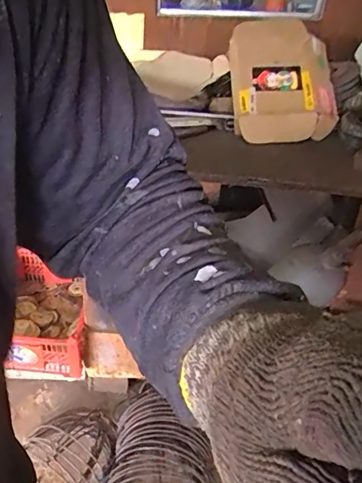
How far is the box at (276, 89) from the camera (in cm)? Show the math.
Edge pixels: (282, 17), (282, 143)
True size ≈ 32.6 cm
Size in pixels = 143 - 17 = 126 px
Focal length ≈ 460 px
Depth = focal length * true size / size in pixels = 460 * 32.6 / 126 = 119.0 cm
